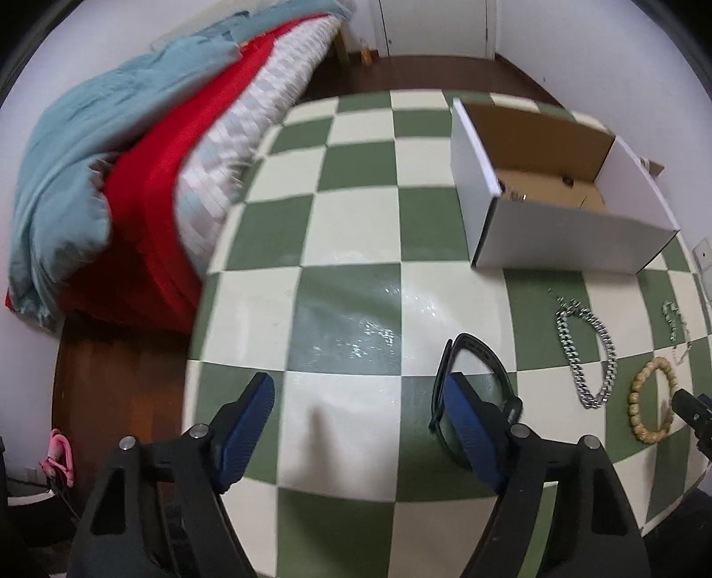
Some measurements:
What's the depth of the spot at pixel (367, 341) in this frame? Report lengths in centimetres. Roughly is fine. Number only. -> 17
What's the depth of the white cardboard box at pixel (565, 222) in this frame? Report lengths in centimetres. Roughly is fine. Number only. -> 12
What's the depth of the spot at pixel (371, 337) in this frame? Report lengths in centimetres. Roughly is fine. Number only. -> 17
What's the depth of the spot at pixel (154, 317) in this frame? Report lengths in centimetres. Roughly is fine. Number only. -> 45
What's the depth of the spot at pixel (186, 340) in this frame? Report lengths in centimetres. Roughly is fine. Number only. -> 69
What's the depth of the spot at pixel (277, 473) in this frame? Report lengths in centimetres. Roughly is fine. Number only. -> 14
